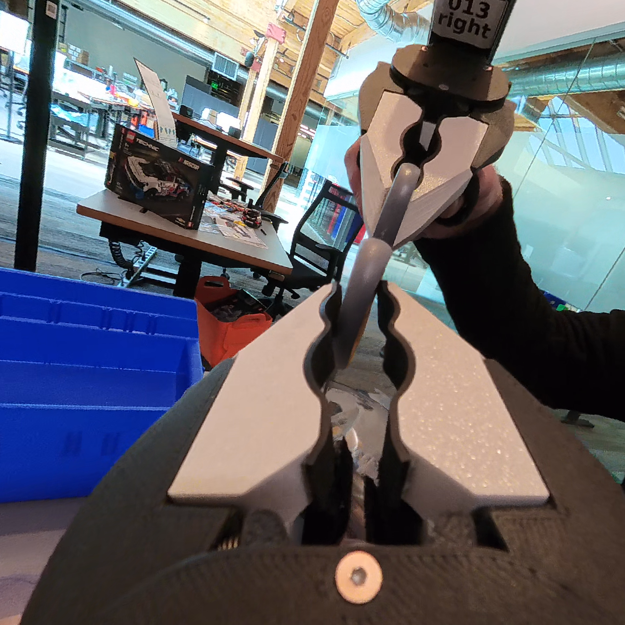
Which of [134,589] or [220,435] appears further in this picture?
[220,435]

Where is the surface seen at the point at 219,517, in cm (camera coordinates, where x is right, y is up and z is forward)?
(-1.4, -3.4, 6.2)

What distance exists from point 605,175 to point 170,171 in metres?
2.200

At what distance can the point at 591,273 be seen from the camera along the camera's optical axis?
1.807 m

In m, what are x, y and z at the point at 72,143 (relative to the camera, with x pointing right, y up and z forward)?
(-3.059, 2.184, 5.368)

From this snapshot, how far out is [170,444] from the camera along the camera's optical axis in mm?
76

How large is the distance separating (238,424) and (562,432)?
0.066m

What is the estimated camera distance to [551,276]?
2.039 metres

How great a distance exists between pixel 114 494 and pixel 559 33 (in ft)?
11.193

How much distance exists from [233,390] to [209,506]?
27mm

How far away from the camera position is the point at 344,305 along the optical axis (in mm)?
124

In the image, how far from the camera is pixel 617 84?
2.620 meters

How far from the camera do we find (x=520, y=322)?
366mm

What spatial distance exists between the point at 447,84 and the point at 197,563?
0.814 feet

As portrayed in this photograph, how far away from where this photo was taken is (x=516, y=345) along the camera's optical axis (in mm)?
380

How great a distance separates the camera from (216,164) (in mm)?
2552

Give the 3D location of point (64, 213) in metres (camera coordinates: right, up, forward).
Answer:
(-1.894, 0.757, 3.202)

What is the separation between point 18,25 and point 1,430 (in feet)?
18.674

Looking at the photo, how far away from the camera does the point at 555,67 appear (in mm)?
3045
